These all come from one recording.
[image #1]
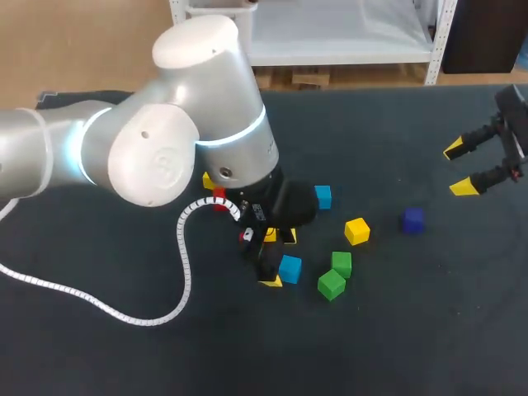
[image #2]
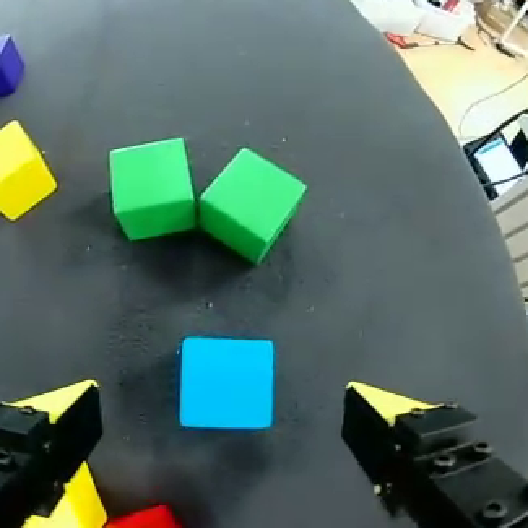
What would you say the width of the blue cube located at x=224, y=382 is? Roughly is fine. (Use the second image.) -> I'd put it at 31mm.
